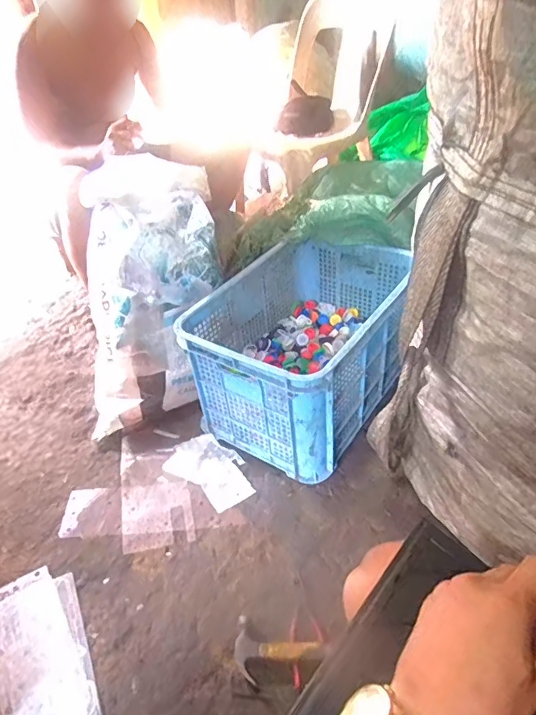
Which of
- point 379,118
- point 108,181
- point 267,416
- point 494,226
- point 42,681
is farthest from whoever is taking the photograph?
point 379,118

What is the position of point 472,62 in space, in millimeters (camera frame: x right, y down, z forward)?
(232, -335, 556)

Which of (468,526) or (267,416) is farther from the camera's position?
(267,416)

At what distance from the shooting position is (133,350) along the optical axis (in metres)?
1.119

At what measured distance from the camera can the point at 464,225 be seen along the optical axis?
24.15 inches

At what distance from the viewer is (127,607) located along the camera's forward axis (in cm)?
86.1

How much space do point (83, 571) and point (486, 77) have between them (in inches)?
39.01

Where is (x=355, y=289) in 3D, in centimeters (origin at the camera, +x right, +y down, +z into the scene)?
(23.2, -18.0, 129.8)

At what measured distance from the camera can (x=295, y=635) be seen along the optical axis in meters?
0.795

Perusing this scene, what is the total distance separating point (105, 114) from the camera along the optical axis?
1.381m

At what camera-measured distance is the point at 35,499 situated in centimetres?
104.4

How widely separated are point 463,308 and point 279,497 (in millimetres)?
551

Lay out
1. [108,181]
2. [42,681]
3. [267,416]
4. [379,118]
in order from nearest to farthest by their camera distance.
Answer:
[42,681], [267,416], [108,181], [379,118]

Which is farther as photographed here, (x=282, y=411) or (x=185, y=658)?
(x=282, y=411)

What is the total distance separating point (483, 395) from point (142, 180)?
2.738ft

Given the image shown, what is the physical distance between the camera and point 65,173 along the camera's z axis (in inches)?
71.72

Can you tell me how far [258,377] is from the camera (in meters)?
0.911

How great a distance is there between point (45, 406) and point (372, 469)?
85.4 centimetres

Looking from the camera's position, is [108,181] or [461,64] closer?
[461,64]

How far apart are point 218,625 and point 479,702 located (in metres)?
0.671

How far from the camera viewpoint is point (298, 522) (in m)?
0.976

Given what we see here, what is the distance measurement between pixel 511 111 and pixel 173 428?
938 millimetres

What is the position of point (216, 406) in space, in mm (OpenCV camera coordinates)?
(-112, 108, 1077)
